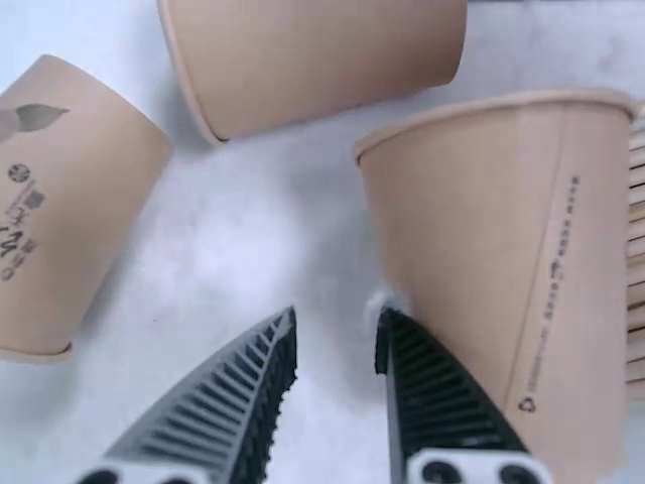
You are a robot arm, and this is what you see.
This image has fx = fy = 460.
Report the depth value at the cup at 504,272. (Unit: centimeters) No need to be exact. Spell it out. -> Eleven centimetres
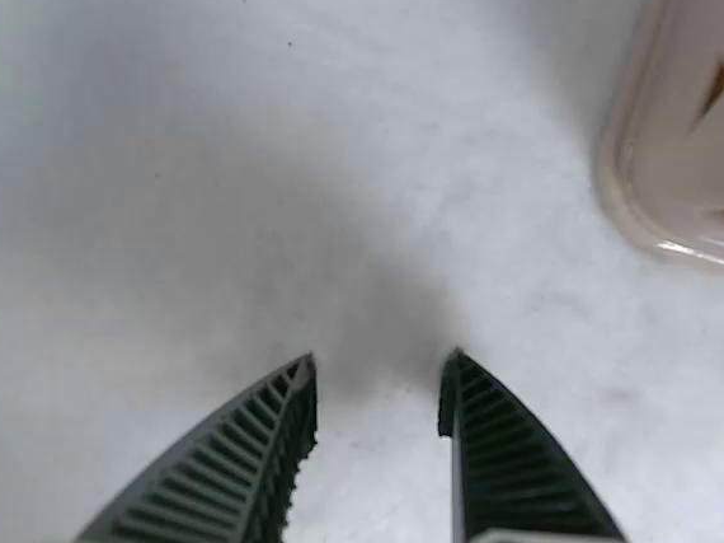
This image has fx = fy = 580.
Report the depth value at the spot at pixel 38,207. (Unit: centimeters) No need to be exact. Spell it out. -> Thirteen centimetres
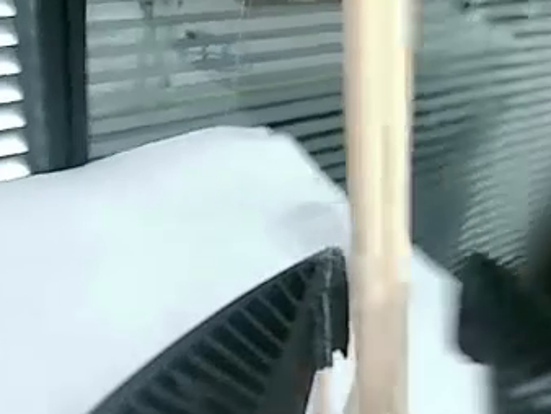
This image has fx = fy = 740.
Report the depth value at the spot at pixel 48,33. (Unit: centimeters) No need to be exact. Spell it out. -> Sixty centimetres
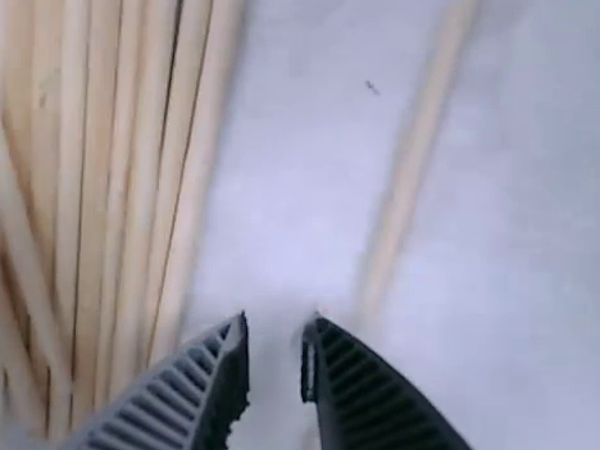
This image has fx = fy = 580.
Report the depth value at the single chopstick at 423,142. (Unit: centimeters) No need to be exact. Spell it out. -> Twelve centimetres
